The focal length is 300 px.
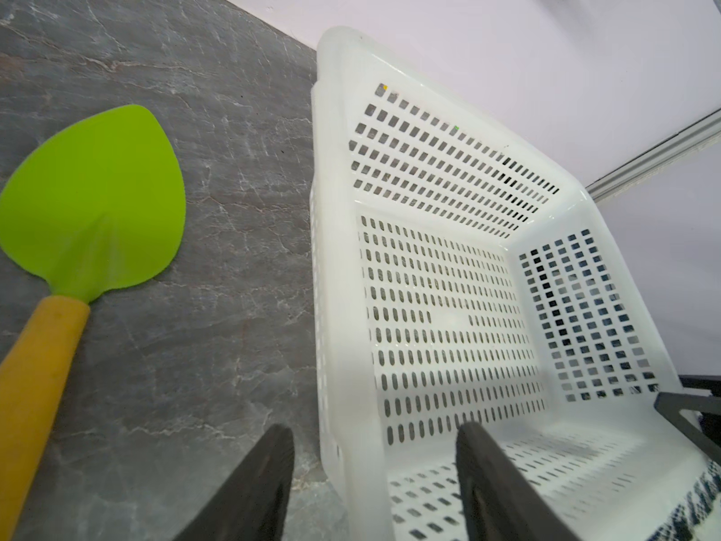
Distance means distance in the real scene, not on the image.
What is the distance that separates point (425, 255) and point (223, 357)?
193 mm

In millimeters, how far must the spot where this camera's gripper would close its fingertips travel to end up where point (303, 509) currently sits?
106

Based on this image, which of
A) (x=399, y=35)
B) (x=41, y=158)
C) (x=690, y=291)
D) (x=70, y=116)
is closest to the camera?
(x=41, y=158)

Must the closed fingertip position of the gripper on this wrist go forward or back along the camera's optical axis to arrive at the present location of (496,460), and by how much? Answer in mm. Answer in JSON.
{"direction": "back", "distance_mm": 21}

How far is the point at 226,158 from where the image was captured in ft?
0.728

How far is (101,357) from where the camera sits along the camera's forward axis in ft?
0.477

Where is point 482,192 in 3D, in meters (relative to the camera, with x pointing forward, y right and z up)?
(0.298, 0.122, 0.073)

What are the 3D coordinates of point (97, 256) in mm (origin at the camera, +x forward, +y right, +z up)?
(155, -131, 7)

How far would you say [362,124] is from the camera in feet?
0.709

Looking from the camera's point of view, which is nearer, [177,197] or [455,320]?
[177,197]

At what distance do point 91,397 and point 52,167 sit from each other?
10.7 cm

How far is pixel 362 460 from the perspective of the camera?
0.289 ft

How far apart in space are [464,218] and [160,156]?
0.891 ft

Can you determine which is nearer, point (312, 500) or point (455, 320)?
point (312, 500)

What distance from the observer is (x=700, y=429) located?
22.7 centimetres

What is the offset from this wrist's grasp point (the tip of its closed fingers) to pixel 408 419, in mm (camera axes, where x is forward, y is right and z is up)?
(119, 31, -49)

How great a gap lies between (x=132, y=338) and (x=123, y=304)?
0.057 ft

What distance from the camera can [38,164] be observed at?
0.151 meters

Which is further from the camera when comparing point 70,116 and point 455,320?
point 455,320

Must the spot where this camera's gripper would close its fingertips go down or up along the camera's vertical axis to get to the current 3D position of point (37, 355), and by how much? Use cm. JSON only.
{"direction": "up", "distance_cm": 1.9}

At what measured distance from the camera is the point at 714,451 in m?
0.213

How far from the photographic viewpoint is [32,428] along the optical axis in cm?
11.1

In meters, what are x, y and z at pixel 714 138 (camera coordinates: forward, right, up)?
(0.558, 0.682, 0.238)

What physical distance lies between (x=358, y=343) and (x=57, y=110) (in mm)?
214

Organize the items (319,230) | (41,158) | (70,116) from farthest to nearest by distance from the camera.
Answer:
(70,116) > (41,158) > (319,230)

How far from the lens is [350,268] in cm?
11.0

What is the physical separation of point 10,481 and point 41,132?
0.520ft
